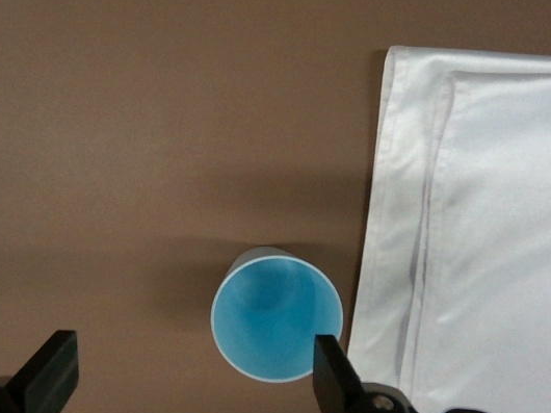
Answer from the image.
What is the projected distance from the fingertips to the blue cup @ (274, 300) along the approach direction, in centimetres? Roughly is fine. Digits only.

15

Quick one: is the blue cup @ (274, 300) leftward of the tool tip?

No

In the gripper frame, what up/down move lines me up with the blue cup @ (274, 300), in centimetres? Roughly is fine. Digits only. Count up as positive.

-3

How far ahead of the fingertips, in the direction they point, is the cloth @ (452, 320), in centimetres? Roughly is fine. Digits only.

14

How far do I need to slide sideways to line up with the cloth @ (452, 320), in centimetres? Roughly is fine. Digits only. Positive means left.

-19

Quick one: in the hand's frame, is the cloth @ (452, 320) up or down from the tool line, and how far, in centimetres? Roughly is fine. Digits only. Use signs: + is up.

-4

